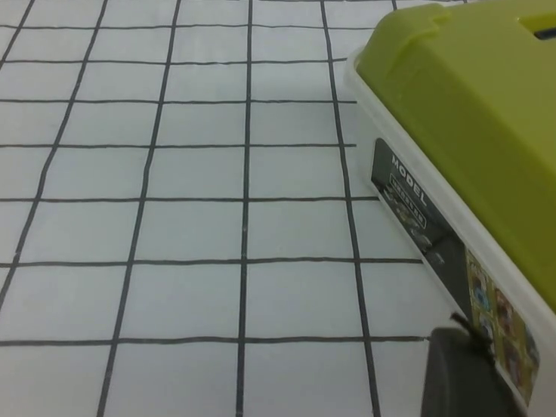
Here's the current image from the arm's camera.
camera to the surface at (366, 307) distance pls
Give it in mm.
307 mm
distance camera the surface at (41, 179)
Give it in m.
0.364 m
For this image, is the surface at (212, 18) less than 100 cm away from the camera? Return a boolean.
true
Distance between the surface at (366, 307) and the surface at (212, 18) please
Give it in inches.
11.1 in
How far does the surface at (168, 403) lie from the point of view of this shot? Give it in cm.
26.8 cm
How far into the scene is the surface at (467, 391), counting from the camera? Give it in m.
0.092 m
